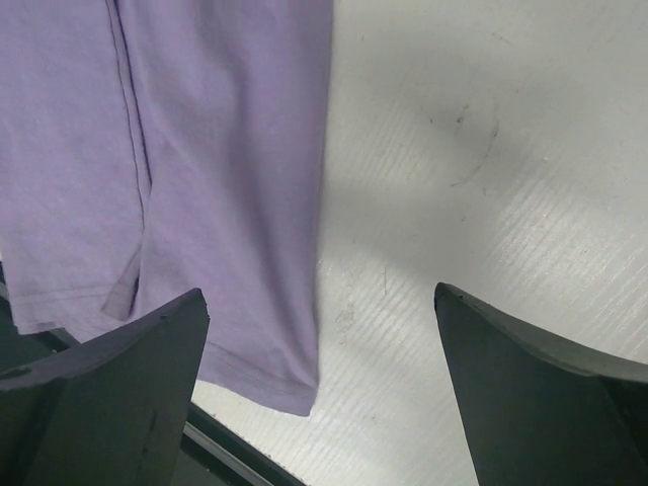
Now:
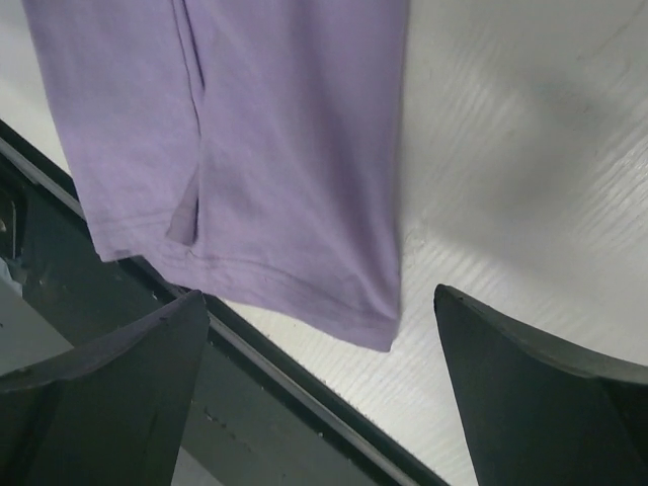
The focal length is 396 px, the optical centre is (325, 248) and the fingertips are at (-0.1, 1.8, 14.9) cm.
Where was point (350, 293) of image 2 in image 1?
[274, 364]
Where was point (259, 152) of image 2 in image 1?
[199, 240]
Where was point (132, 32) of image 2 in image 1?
[85, 129]
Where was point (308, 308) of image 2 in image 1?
[236, 377]
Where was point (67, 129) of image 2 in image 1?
[4, 203]
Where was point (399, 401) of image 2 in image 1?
[339, 467]
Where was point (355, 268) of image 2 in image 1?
[280, 342]
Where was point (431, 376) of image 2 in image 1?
[367, 440]
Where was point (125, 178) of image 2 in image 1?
[60, 252]
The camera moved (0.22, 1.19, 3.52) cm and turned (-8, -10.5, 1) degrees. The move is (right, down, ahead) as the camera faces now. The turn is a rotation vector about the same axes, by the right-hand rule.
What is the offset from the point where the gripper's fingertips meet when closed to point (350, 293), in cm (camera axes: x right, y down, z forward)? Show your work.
Same point in image 1: (274, 364)
Lens distortion: small
With the camera's turn undone = (274, 364) rotated by (8, 10.5, -1) degrees = (349, 306)
Parallax in y = 306 - 293 = 13 px
Pixels from centre = 306 - 248 = 58 px
Depth = (focal length · move down - pixels from centre · move ahead) / parallax = (396 · 1.19 - 58 · 3.52) / 13 = (471.24 - 204.16) / 13 = 267.08 / 13 = 20.5 cm
Right of the camera = (x - centre x) · depth / focal length = (350 - 325) · 20.5 / 396 = 1.3 cm
Down from the camera = (y - centre y) · depth / focal length = (293 - 248) · 20.5 / 396 = 2.3 cm
From the fingertips = (right, down, depth) - fingertips = (1.3, 2.3, 20.5) - (-0.1, 1.8, 14.9) = (1.4, 0.5, 5.6) cm
Between the fingers? no
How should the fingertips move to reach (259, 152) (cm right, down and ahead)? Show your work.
Same point in image 1: (199, 240)
Lens distortion: small
With the camera's turn undone = (199, 240) rotated by (8, 10.5, -1) degrees = (274, 187)
Parallax in y = 187 - 152 = 35 px
Pixels from centre = 187 - 248 = -61 px
Depth = (focal length · move down - pixels from centre · move ahead) / parallax = (396 · 1.19 - (-61) · 3.52) / 35 = (471.24 - (-214.72)) / 35 = 685.96 / 35 = 19.6 cm
Right of the camera = (x - centre x) · depth / focal length = (259 - 325) · 19.6 / 396 = -3.3 cm
Down from the camera = (y - centre y) · depth / focal length = (152 - 248) · 19.6 / 396 = -4.8 cm
From the fingertips = (right, down, depth) - fingertips = (-3.3, -4.8, 19.6) - (-0.1, 1.8, 14.9) = (-3.2, -6.6, 4.7) cm
Between the fingers? no
